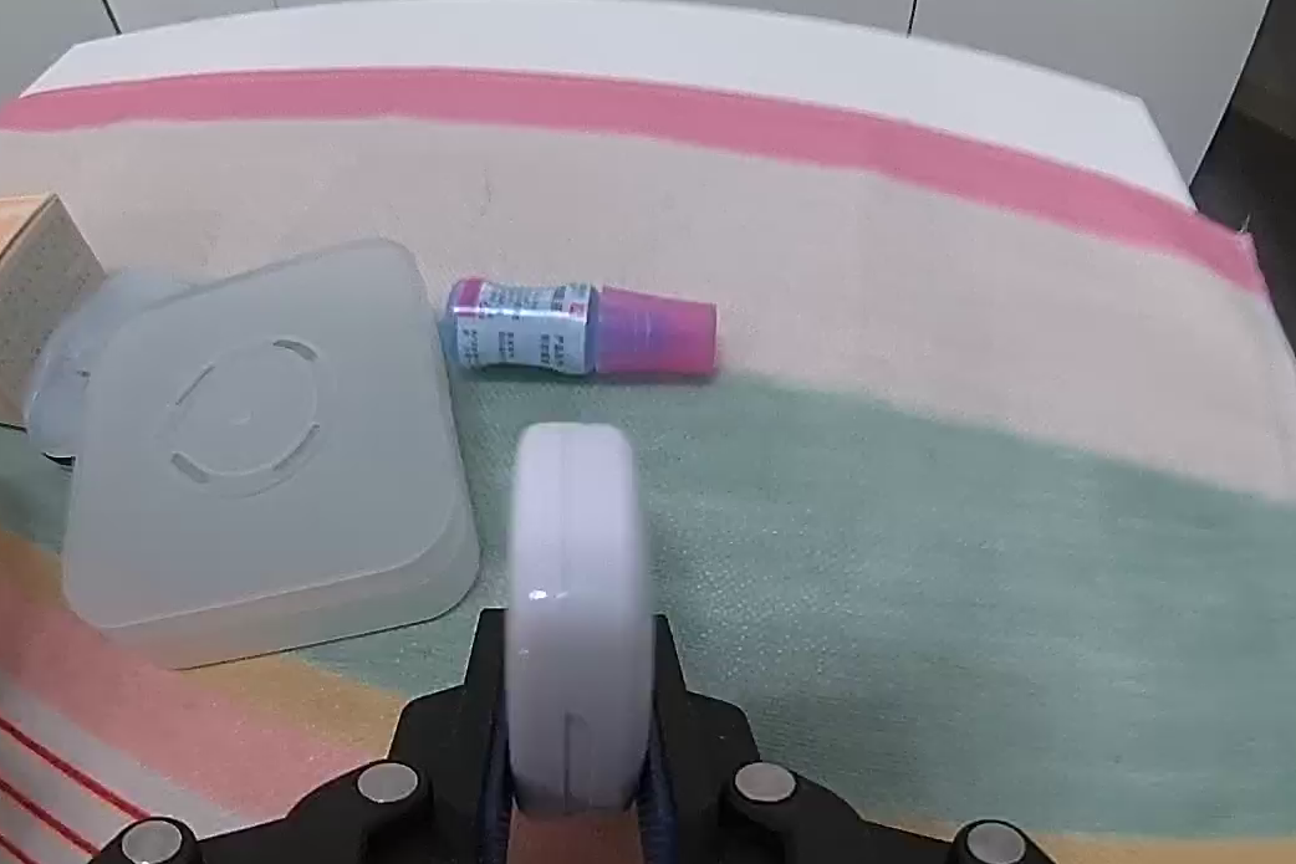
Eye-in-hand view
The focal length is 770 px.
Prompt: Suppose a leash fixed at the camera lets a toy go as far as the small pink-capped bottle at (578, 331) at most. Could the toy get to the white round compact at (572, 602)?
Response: yes

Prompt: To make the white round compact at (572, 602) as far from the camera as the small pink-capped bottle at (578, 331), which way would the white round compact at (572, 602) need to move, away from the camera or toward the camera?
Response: away from the camera

